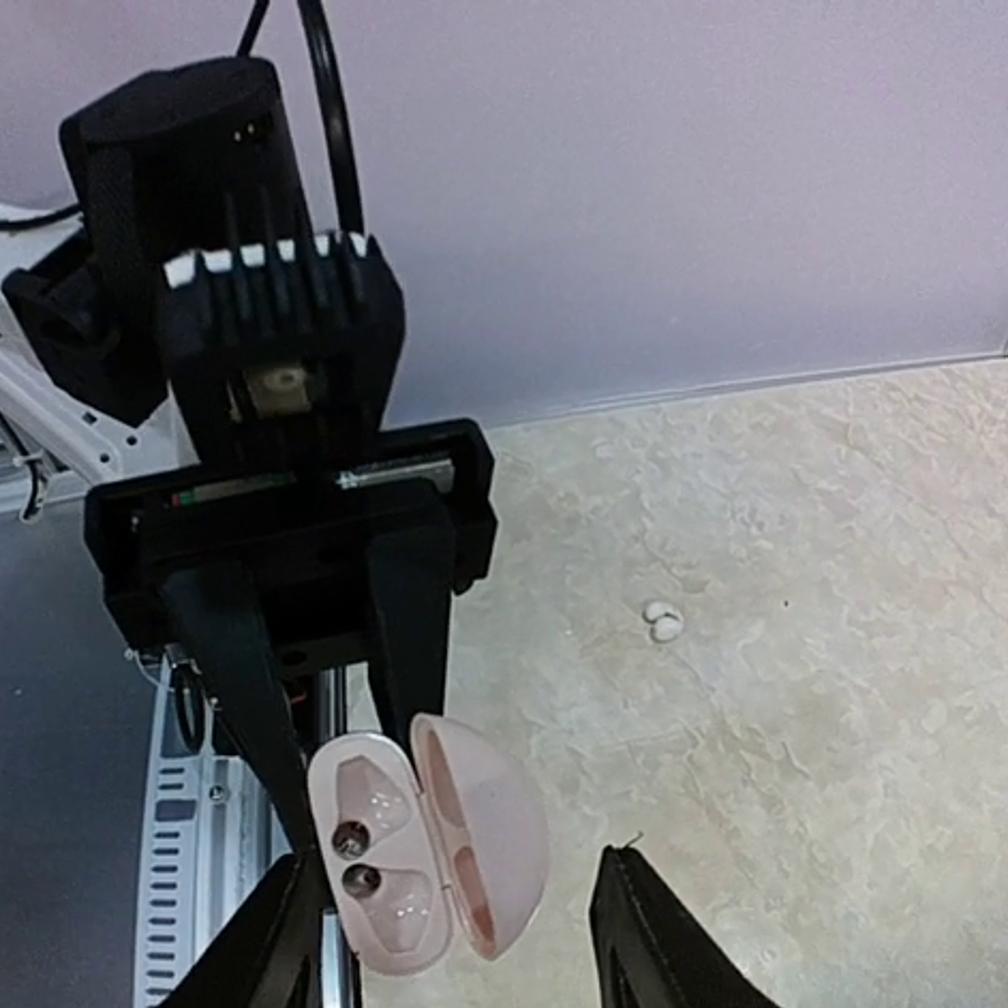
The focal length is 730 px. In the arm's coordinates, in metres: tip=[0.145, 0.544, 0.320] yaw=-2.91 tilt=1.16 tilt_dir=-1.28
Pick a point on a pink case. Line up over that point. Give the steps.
Pink case: pixel (456, 846)
Spot straight below the gripper: (476, 913)
Offset right in the picture ≈ -0.004 m
Offset up in the picture ≈ 0.013 m
Picture right, in the arm's axes = (cos(yaw), sin(yaw)) = (cos(-2.91), sin(-2.91)) = (-0.973, -0.230)
Picture up, in the arm's axes = (-sin(yaw), cos(yaw)) = (0.230, -0.973)
Move = offset right * picture right + offset up * picture up = -0.004 * (-0.973, -0.230) + 0.013 * (0.230, -0.973) = (0.007, -0.012) m
Goal = tip + move = (0.145, 0.544) + (0.007, -0.012) = (0.152, 0.532) m
Distance to move = sqrt(0.007^2 + (-0.012)^2) = 0.014 m
Lined up before the move (within 0.02 m)? 0.014 < 0.02, so yes
